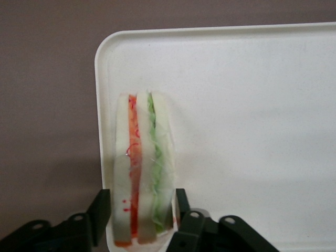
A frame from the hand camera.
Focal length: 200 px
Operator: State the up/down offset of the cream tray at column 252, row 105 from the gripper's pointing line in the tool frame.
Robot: Up by 0.067 metres.
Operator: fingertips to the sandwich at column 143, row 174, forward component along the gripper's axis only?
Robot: 0.006 metres.
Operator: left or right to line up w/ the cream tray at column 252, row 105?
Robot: Right.
